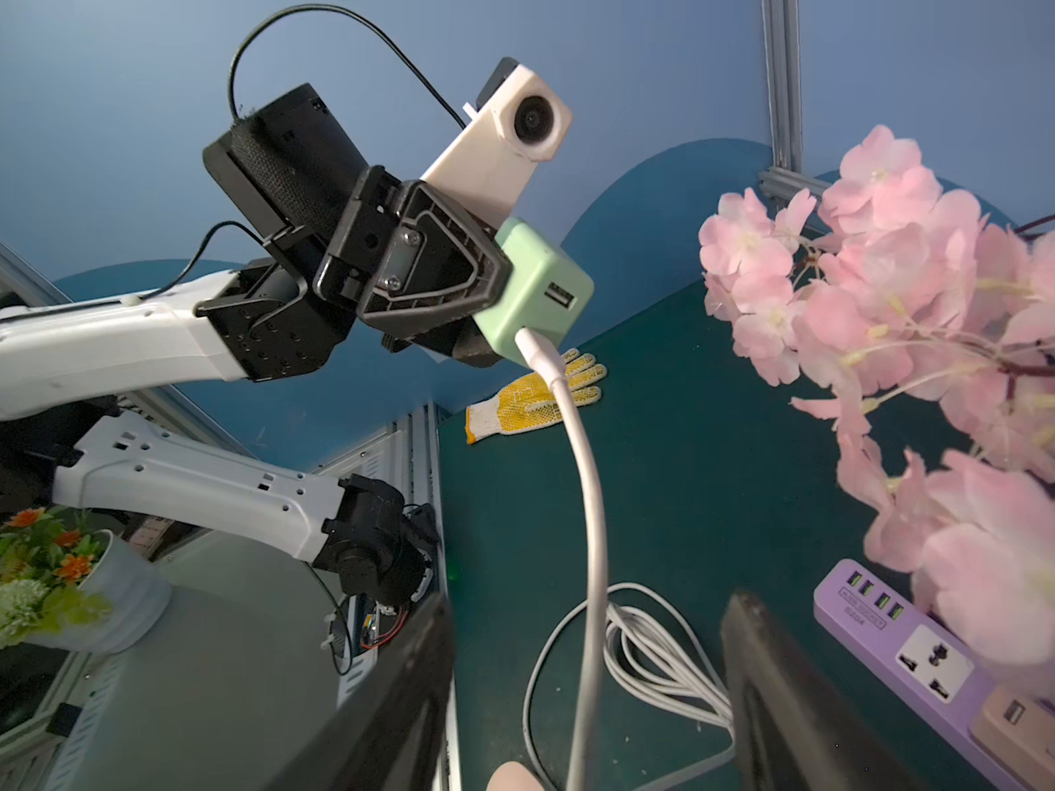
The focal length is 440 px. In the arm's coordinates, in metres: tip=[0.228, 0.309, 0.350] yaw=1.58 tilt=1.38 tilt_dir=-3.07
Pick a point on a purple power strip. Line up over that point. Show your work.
Purple power strip: at (908, 647)
Where the gripper would land: below the image
Offset right in the image ~ 0.140 m
Offset up in the image ~ 0.096 m
Image right, in the arm's axes = (cos(yaw), sin(yaw)) = (cos(1.58), sin(1.58)) = (-0.009, 1.000)
Image up, in the arm's axes = (-sin(yaw), cos(yaw)) = (-1.000, -0.009)
Move = offset right * image right + offset up * image up = 0.140 * (-0.009, 1.000) + 0.096 * (-1.000, -0.009) = (-0.097, 0.139) m
Goal = tip + move = (0.228, 0.309) + (-0.097, 0.139) = (0.131, 0.448) m
Distance to move = sqrt((-0.097)**2 + 0.139**2) = 0.169 m
Lined up before moving (within 0.02 m)? 0.169 >= 0.02, so no
